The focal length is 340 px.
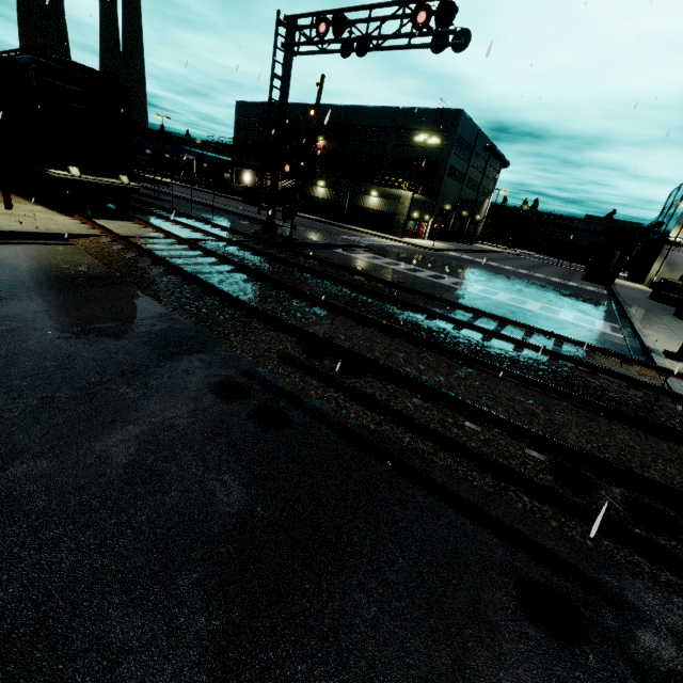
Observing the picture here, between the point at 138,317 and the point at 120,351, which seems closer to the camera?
the point at 120,351

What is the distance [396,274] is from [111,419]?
14449mm

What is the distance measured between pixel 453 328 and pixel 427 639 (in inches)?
298

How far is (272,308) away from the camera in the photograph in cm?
806

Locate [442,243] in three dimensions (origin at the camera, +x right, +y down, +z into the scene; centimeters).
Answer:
(1310, -1268, 4434)

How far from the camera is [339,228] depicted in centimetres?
3725

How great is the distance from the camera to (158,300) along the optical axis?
24.3ft

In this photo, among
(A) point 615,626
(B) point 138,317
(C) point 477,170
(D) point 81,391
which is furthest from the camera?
(C) point 477,170

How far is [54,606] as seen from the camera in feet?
7.20

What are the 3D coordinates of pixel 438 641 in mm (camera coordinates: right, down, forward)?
(688, 2141, 2434)

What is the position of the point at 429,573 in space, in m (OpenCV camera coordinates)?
(0.75, 1.96, 2.89)

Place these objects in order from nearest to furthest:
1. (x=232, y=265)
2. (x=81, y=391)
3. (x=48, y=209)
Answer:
(x=81, y=391) < (x=232, y=265) < (x=48, y=209)

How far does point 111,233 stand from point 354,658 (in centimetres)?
1279

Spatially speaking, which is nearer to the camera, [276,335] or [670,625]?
[670,625]

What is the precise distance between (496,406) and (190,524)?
185 inches

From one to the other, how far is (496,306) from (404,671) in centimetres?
1381

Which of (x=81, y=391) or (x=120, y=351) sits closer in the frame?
(x=81, y=391)

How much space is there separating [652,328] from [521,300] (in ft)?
17.7

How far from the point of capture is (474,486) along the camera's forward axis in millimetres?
3984

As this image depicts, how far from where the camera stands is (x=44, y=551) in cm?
248

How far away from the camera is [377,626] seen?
245 cm

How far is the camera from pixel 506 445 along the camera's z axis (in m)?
4.54

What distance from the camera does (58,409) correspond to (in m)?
3.82
